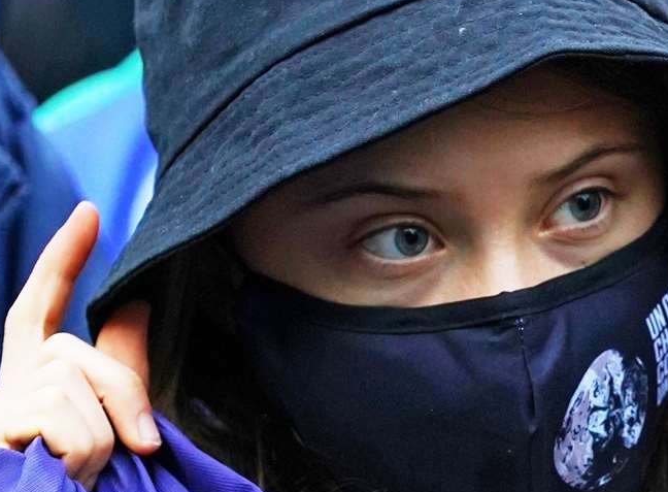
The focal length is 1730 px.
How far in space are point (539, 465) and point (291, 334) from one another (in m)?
0.29

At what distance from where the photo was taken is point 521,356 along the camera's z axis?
1656 millimetres

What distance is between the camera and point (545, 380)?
1.65m

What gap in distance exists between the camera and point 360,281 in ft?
5.71

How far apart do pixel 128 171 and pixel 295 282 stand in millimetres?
1029

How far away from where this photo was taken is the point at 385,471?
173 cm

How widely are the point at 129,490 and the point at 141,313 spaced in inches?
10.6

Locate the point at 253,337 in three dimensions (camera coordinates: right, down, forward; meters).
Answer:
(-0.08, 0.10, 1.83)

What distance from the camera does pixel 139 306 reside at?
1817 mm

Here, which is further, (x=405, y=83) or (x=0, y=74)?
(x=0, y=74)

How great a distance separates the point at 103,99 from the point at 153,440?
1245 mm

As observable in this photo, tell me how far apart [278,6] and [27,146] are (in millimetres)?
708

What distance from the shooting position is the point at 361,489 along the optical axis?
1784 millimetres

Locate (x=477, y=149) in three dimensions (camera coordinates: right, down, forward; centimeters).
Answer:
(14, -10, 169)

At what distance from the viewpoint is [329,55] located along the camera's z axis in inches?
63.7

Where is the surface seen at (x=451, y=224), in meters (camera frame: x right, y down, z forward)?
(0.12, -0.02, 1.71)

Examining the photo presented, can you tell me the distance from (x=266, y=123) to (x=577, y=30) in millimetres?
300

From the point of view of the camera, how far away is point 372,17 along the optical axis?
1.62m

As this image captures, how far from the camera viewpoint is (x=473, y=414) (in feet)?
5.47
